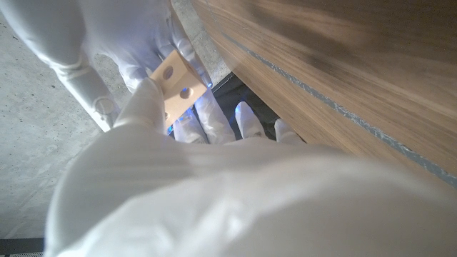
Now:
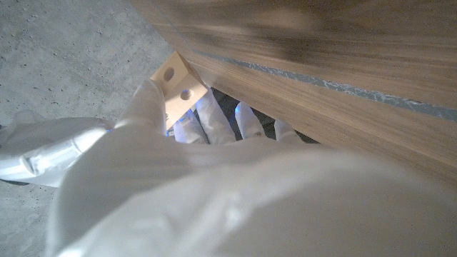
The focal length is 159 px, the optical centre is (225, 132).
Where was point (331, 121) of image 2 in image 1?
[334, 140]
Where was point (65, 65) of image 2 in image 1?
hidden
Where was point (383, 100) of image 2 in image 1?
[382, 138]
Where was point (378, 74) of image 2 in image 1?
[381, 115]
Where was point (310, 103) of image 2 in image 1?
[319, 118]
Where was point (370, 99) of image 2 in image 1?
[371, 133]
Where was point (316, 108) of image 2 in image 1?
[323, 124]
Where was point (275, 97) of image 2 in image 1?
[289, 102]
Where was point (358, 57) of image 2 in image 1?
[368, 94]
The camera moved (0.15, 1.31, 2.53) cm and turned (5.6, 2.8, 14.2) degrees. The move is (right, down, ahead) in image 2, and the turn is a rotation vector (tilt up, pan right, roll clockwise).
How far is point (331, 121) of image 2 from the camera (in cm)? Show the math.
Same point in image 1: (334, 140)
Lens distortion: small
Corrected for the turn = (334, 140) rotated by (-5.6, -2.8, -14.2) degrees = (324, 130)
Disparity in y = 130 - 121 = 9 px, too small to triangulate
Depth by eye ≈ 29.9 cm
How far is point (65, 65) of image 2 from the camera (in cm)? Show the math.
Same point in image 1: hidden, so can't triangulate
Depth by eye ≈ 52.0 cm
